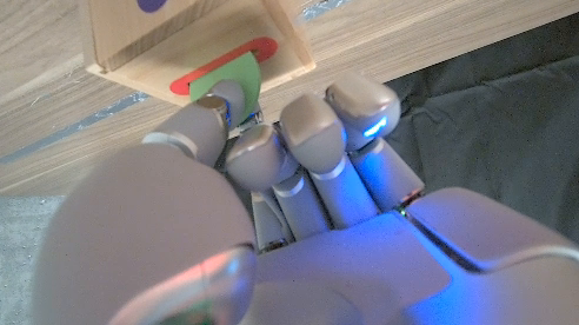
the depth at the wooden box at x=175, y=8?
Around 4.2 inches.
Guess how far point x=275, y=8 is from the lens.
Looks like 4.6 inches.
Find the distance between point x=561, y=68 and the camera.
Point x=561, y=68 sits about 17.9 inches away.
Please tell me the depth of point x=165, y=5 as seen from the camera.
Depth: 4.3 inches.
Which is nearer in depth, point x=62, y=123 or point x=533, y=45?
Point x=62, y=123, by the look of it.
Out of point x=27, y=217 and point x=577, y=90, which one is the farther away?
Point x=27, y=217.
